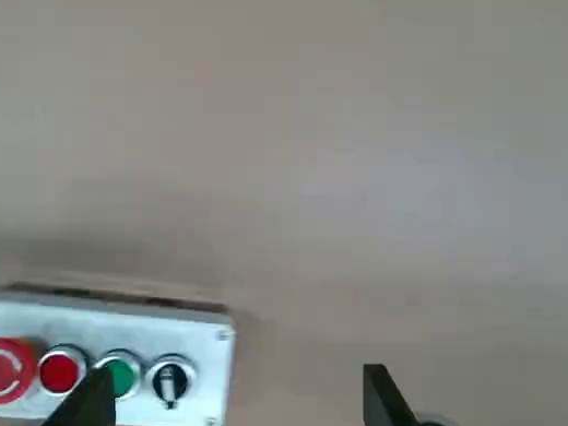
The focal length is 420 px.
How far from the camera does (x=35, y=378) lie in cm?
24.7

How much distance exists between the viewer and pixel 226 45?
0.340 metres

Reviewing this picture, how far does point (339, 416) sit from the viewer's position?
13.86 inches

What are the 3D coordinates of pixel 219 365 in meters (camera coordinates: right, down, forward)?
(-0.042, 0.099, 0.271)

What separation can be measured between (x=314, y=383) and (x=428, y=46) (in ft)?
0.988

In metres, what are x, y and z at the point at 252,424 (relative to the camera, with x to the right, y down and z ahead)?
(-0.026, 0.173, 0.341)

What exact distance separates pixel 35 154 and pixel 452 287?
0.358m

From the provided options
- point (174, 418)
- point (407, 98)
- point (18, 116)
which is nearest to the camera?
point (174, 418)

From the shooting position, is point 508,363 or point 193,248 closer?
point 193,248

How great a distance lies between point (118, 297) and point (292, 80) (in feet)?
0.733

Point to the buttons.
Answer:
[80,374]

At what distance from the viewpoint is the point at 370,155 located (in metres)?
0.358

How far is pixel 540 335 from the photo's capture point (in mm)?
381

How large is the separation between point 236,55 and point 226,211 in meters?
0.126

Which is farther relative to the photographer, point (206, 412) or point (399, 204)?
point (399, 204)

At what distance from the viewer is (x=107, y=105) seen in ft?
1.067

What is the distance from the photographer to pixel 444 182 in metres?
0.368

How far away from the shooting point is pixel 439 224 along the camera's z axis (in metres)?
0.367
